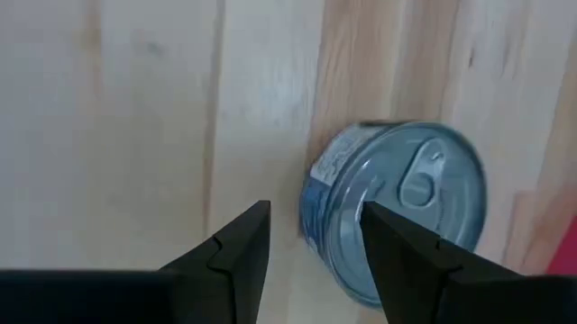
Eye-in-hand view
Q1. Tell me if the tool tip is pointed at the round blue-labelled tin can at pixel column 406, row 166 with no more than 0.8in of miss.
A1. No

